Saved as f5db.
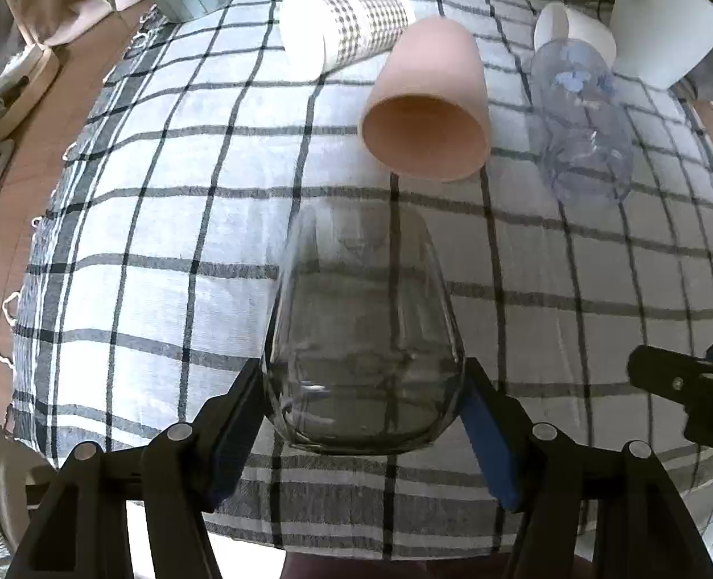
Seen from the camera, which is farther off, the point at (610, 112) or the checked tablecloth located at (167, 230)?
The checked tablecloth located at (167, 230)
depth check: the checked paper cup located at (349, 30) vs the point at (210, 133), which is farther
The point at (210, 133)
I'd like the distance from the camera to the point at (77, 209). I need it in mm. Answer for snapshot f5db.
217 millimeters
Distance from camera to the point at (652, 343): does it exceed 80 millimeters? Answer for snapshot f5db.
Yes
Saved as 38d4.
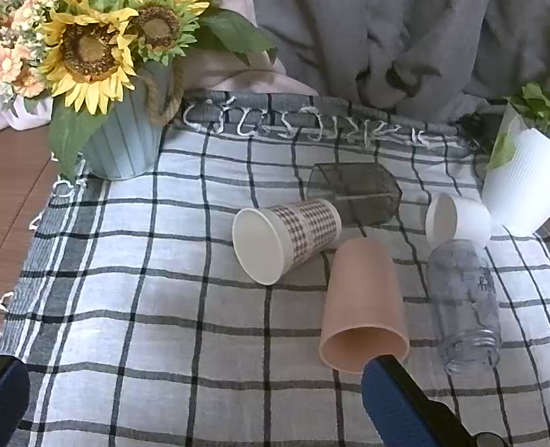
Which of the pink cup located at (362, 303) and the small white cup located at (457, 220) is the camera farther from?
The small white cup
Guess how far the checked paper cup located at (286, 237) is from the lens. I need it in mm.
360 millimeters
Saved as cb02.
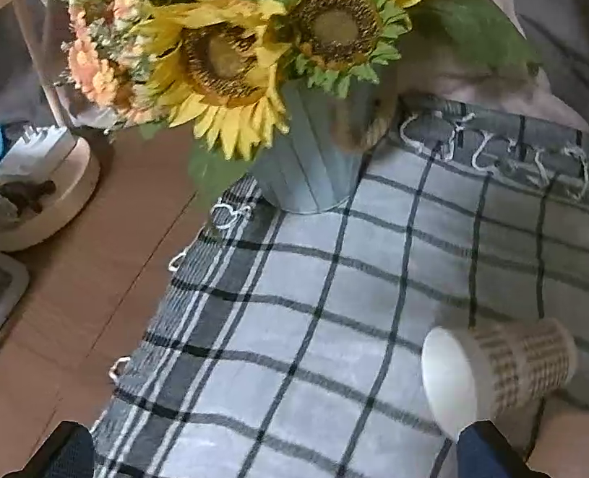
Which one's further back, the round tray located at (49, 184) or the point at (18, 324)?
The round tray located at (49, 184)
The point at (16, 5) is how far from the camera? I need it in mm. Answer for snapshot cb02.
400 millimeters
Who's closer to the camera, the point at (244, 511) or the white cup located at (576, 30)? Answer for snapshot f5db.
The point at (244, 511)
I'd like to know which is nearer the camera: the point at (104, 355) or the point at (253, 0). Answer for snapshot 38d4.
The point at (104, 355)
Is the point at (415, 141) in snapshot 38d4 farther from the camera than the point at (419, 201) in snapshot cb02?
Yes
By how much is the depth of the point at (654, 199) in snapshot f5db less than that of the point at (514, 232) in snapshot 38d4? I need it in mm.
311 millimeters
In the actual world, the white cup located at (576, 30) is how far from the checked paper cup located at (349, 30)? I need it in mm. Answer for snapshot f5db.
196 millimeters
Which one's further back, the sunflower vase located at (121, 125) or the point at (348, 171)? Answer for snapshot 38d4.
The point at (348, 171)
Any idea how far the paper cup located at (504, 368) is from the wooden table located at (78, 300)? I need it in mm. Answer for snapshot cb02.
370 millimeters
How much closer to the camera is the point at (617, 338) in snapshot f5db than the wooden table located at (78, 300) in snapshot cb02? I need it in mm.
213 millimeters
